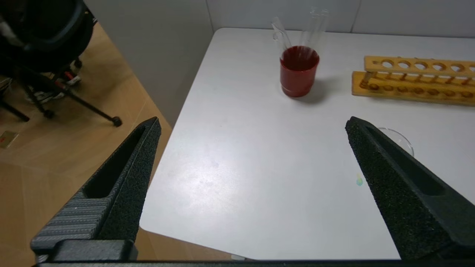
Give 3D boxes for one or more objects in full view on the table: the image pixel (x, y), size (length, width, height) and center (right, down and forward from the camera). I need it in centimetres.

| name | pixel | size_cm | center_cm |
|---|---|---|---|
| red cup | [299, 64] | [8.2, 7.8, 9.1] | [13.7, -13.4, 54.4] |

